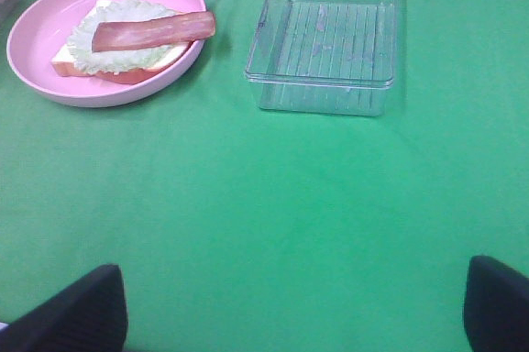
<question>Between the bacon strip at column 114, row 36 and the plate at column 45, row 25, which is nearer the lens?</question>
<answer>The bacon strip</answer>
